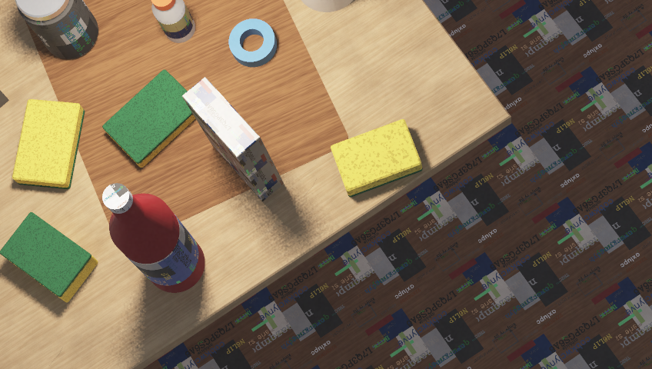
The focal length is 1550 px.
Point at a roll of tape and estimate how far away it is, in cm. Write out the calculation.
Position in the image: (247, 31)
Edge pixels: (242, 22), (263, 64)
Apparent size = sqrt((263 - 242)^2 + (64 - 22)^2) = 47 px
Actual size ≈ 6.5 cm
Distance from the camera = focal length * actual size / apparent size = 1550 * 6.5 / 47 = 214.4 cm
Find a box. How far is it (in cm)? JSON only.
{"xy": [233, 138], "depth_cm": 181.8}
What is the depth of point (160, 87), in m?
2.025
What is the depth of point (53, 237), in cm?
196.8
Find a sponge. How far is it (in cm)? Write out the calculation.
Position in the image: (48, 144)
Edge pixels: (40, 186), (56, 102)
Apparent size = sqrt((56 - 40)^2 + (186 - 102)^2) = 86 px
Actual size ≈ 11.5 cm
Distance from the camera = focal length * actual size / apparent size = 1550 * 11.5 / 86 = 207.3 cm
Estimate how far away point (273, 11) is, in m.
2.063
